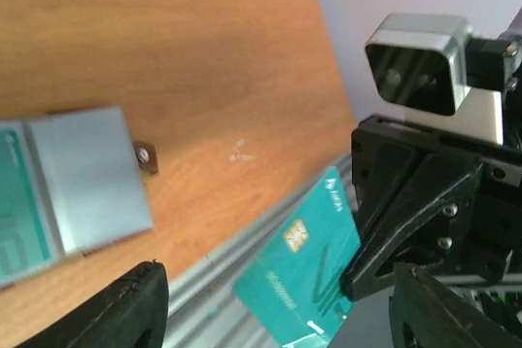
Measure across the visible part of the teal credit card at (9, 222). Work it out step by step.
True size ≈ 9.1 cm
Edges: (9, 129), (9, 282)
Apparent size = 282 − 129 = 153 px
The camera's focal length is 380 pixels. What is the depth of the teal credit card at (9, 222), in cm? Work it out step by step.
Depth = focal length × true size ÷ apparent size = 380 × 9.1 ÷ 153 = 22.6 cm
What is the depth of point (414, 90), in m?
0.180
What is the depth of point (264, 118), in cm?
49.0
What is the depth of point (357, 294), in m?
0.161
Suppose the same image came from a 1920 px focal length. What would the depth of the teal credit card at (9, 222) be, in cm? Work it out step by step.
Depth = focal length × true size ÷ apparent size = 1920 × 9.1 ÷ 153 = 114.2 cm
